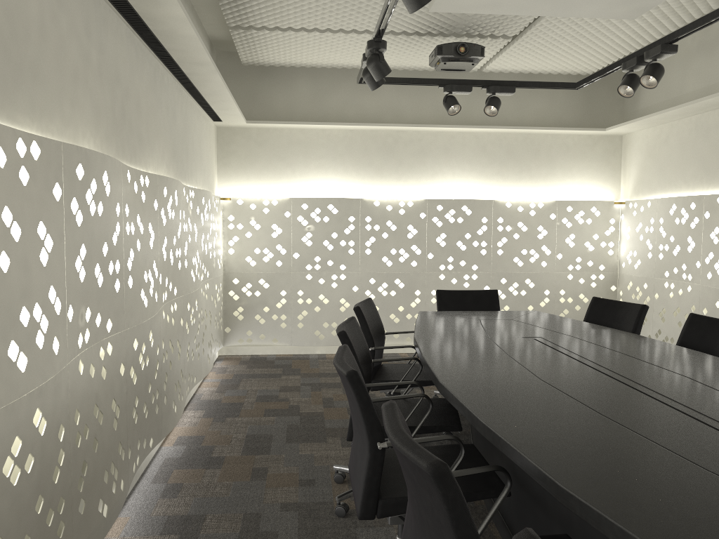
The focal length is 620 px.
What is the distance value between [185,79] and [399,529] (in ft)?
9.22

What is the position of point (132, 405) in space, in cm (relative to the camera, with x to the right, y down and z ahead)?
(-93, 55, 254)

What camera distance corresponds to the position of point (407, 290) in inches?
218

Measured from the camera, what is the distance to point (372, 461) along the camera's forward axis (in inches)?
71.4

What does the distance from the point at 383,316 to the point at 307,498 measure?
2.97 metres

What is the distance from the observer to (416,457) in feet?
3.80

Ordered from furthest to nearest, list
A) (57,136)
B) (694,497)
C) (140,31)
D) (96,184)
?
(140,31), (96,184), (57,136), (694,497)

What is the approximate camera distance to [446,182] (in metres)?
5.66

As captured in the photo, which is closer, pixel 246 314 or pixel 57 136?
pixel 57 136

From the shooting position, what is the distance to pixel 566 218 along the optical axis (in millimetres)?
5633

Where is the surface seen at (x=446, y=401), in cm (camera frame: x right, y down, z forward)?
(39, 59, 280)

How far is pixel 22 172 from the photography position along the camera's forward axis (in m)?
1.68

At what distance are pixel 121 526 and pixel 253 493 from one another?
55 centimetres

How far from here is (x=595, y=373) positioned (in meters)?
2.22

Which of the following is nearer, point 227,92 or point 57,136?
point 57,136

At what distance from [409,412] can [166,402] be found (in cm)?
130

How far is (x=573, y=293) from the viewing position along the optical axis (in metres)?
5.70

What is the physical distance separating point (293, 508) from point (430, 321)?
1242 millimetres

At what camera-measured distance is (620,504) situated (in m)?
1.17

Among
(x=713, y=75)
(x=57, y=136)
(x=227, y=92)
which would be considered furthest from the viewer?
(x=713, y=75)

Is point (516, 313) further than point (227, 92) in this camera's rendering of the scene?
No

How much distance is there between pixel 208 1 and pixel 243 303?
2436 mm

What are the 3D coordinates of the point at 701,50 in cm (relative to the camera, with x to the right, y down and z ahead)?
(254, -163, 463)
